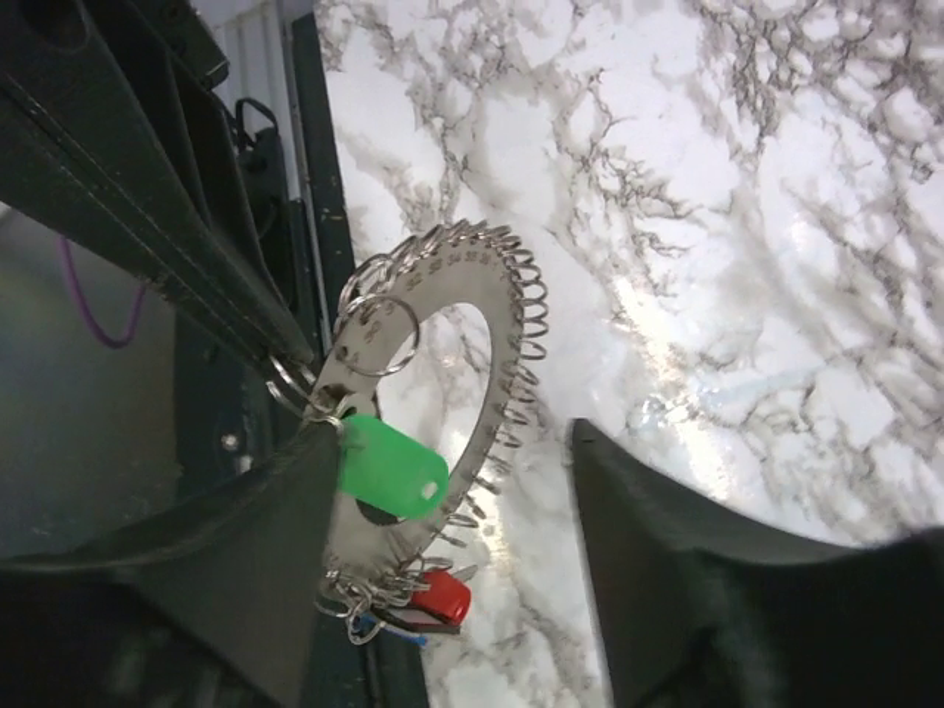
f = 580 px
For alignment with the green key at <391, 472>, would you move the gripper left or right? left
